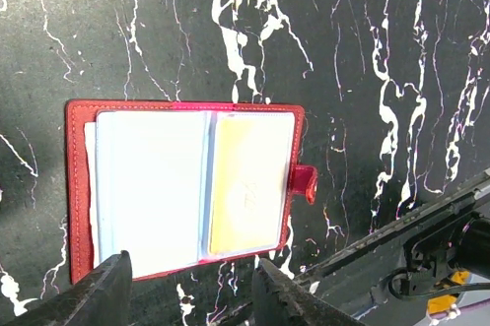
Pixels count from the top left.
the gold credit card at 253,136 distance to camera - 26.6 cm
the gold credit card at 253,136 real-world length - 8.9 cm
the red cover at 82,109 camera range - 21.4 cm
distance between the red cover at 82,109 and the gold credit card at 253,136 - 10.7 cm
